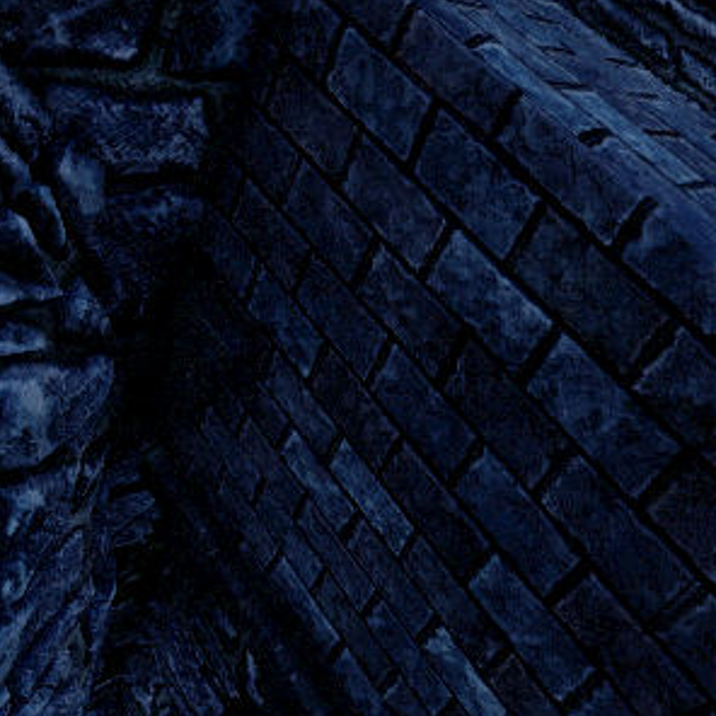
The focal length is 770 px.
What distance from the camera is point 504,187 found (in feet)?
6.89

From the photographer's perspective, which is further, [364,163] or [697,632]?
[364,163]

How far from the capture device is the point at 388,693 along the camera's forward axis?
9.67 feet

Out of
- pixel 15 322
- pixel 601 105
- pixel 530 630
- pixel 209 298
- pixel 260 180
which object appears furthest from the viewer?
pixel 209 298

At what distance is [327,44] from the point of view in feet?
8.29

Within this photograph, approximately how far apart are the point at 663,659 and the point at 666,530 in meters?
0.37

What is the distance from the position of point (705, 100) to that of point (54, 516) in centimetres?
468

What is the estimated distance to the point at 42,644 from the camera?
3.91m

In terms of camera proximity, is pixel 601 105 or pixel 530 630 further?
pixel 530 630

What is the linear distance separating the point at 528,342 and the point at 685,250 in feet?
1.75

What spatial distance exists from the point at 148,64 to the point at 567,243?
5.10 feet

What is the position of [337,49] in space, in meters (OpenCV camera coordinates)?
(-0.05, -0.99, 2.50)

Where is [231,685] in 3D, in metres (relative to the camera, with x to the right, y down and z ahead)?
(-0.77, 2.07, 5.01)

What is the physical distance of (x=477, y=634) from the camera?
2517 mm

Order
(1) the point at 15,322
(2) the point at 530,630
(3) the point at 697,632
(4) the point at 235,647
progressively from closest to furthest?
1. (3) the point at 697,632
2. (2) the point at 530,630
3. (1) the point at 15,322
4. (4) the point at 235,647

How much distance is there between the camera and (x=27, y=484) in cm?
312

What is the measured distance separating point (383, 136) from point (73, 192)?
3.60ft

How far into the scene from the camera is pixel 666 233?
5.80 feet

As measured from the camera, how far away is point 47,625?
396 centimetres

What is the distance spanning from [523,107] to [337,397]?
4.15ft

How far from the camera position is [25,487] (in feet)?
10.2

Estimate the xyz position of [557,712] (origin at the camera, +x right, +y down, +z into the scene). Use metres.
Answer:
(0.62, 1.09, 2.31)

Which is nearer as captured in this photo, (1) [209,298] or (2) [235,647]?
(1) [209,298]
